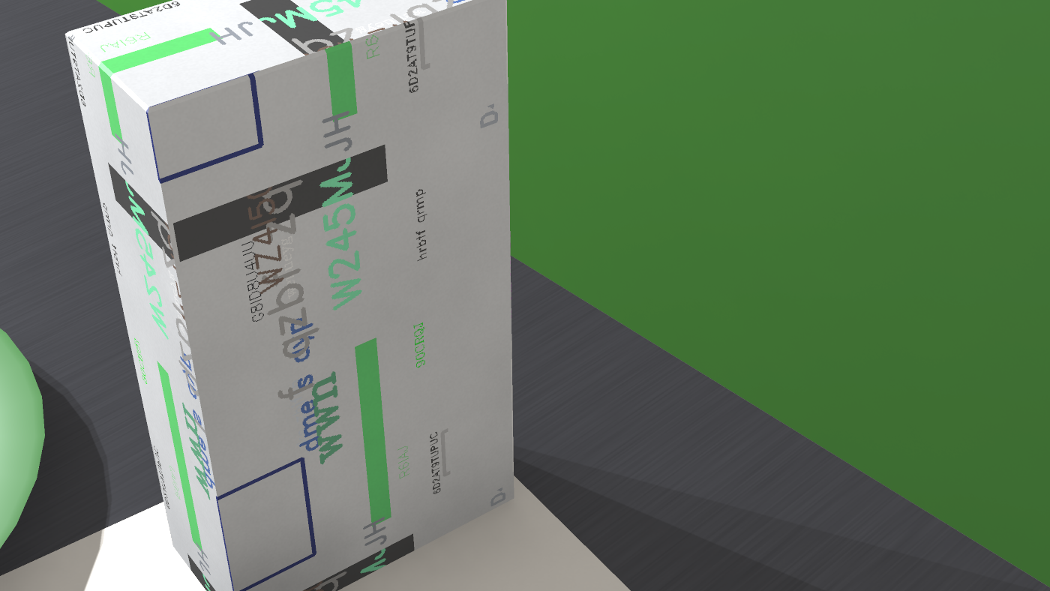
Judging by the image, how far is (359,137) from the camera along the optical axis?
35.8 cm

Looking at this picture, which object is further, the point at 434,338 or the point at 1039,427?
the point at 1039,427

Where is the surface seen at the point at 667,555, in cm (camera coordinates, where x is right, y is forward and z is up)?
(4.2, 44.8, -7.6)

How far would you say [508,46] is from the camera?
0.688 meters

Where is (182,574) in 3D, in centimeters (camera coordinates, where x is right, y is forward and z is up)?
(-9.9, 44.3, -8.1)

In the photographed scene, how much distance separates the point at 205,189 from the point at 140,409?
18.2 centimetres

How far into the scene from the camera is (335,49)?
341 millimetres

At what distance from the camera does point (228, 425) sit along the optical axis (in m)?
0.378

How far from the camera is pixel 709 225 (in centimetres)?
64.0

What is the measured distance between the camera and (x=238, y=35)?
34.5 cm

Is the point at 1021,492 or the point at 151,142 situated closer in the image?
the point at 151,142

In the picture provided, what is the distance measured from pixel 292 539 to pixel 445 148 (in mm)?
117

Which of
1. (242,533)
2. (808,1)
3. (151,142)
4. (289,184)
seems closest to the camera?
(151,142)

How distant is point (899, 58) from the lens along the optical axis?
529mm

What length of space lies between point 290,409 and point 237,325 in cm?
3.4

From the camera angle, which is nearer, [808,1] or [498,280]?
[498,280]

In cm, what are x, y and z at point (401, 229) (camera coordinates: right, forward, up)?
(-3.1, 38.1, 1.7)

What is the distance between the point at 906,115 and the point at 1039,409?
117 millimetres

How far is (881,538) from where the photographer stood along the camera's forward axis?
453mm

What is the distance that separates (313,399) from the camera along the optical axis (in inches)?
15.43

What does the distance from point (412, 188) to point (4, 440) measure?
176 mm

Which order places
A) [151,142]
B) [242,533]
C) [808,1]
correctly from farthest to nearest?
[808,1]
[242,533]
[151,142]

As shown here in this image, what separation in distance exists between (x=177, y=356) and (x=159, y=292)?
0.018m
